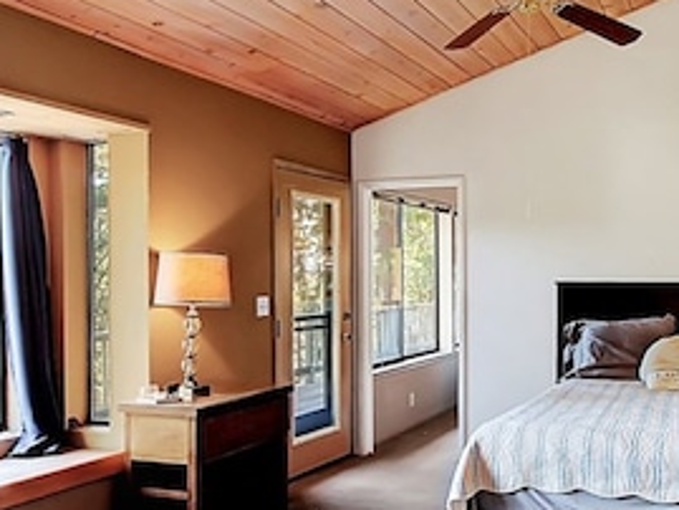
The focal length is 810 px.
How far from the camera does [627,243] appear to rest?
206 inches

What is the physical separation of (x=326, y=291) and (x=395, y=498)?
172 cm

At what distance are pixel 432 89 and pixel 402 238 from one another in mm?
2002

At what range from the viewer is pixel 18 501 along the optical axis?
3.54 metres

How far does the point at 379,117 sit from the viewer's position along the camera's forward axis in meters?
6.10

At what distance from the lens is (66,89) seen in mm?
3877

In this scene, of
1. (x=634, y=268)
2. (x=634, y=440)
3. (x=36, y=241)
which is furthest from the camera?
(x=634, y=268)

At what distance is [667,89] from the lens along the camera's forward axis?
5124mm

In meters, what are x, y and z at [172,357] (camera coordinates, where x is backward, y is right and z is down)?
(-4.39, -0.82, 0.54)

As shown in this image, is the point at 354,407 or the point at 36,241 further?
the point at 354,407

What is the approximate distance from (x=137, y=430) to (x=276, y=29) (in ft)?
6.79

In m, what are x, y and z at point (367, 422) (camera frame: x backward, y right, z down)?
(-6.19, 0.23, 1.29)

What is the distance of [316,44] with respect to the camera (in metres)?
4.56

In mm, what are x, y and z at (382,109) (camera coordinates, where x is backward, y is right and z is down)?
(-5934, 337, -1038)

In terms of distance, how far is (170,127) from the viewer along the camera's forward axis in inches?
175

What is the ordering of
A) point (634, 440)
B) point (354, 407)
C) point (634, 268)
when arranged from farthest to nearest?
1. point (354, 407)
2. point (634, 268)
3. point (634, 440)

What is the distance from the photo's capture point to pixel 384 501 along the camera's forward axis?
484 cm

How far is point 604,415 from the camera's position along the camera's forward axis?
140 inches

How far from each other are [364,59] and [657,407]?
104 inches

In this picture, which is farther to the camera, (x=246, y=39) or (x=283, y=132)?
(x=283, y=132)

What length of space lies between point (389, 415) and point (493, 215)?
2.03 meters

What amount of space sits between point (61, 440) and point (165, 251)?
1.04m

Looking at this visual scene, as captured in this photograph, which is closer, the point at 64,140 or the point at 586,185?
the point at 64,140
